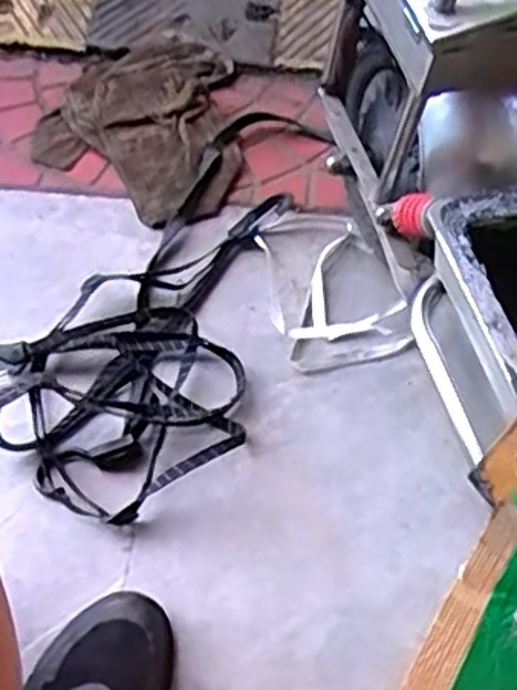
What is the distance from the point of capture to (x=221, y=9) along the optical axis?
115.9 centimetres

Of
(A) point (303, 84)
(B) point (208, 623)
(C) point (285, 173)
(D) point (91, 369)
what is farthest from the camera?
(A) point (303, 84)

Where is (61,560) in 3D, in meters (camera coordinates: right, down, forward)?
(-0.172, 0.189, 0.779)

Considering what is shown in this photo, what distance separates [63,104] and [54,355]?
363 millimetres

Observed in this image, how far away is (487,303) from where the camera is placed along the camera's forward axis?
576 millimetres

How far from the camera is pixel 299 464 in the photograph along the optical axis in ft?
2.716

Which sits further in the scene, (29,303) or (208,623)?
(29,303)

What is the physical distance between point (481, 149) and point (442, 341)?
0.174 metres

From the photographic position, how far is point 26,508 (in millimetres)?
802

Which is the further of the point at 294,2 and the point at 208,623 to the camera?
the point at 294,2

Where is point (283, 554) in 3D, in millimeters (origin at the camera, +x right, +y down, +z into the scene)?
(24, 191, 791)

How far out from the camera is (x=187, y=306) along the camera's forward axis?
35.20 inches

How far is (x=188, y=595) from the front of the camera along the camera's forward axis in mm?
768

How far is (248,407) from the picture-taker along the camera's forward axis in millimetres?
842

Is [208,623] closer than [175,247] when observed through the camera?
Yes

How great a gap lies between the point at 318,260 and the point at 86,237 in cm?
25.7

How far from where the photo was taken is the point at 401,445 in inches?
32.79

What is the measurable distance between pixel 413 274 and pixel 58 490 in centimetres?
37.7

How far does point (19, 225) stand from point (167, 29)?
1.258 feet

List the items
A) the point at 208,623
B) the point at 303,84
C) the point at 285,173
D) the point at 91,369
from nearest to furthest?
the point at 208,623, the point at 91,369, the point at 285,173, the point at 303,84

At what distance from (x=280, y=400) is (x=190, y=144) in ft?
1.114

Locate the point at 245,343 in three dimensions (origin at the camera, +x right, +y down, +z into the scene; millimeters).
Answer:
(-13, -2, 871)

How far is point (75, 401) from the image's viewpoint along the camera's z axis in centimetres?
83.3
